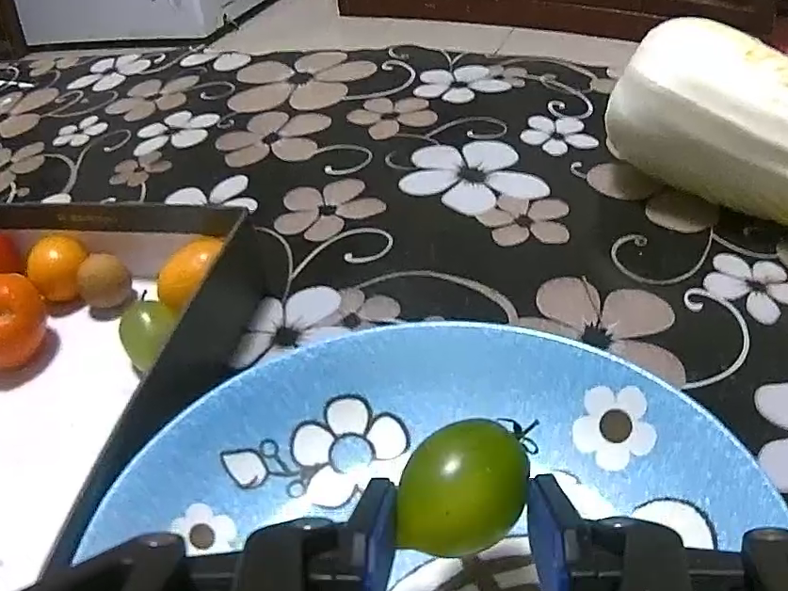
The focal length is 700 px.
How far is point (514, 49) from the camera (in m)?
1.582
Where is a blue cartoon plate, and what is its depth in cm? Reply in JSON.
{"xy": [297, 434], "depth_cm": 22.6}
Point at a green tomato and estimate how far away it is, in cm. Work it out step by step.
Position in the image: (464, 481)
Endpoints: (454, 556), (471, 419)
Apparent size = sqrt((471 - 454)^2 + (556 - 419)^2) = 138 px
True size: about 2.8 cm
Depth = focal length * true size / apparent size = 700 * 2.8 / 138 = 14.2 cm
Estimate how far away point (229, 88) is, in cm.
46.7
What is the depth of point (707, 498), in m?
0.193
